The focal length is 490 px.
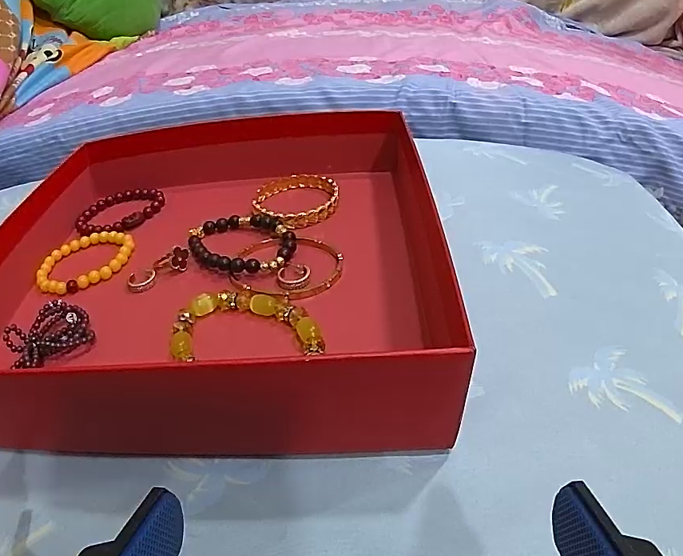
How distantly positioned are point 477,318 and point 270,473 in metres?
0.118

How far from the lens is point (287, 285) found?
0.246 meters

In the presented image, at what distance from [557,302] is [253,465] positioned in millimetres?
164

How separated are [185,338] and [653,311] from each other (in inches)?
9.22

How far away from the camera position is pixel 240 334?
0.726 ft

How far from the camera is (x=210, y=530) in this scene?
14.6 centimetres

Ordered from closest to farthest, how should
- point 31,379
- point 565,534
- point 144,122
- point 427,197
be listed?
1. point 565,534
2. point 31,379
3. point 427,197
4. point 144,122

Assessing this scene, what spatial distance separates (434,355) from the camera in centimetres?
13.6

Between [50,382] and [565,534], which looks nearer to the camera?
[565,534]

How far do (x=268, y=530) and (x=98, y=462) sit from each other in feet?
0.249

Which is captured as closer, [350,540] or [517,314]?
[350,540]

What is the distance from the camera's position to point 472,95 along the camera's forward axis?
1.422 feet

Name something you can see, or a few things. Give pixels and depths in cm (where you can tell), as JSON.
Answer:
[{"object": "yellow stone bracelet", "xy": [248, 318]}, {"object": "table", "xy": [606, 318], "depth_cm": 22.1}, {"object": "pink-and-blue striped pillow", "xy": [446, 61], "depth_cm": 55.1}, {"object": "orange bead bracelet", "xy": [85, 260]}, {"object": "bunched purple strand", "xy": [46, 334]}, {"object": "gold bangle", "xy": [295, 193]}]

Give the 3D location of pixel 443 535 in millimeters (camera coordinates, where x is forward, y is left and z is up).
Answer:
(141, -33, -82)

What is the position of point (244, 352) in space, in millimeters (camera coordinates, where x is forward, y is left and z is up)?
(211, 42, -32)

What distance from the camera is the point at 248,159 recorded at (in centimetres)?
34.7

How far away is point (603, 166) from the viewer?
1.271 ft

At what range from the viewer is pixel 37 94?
1.952 ft
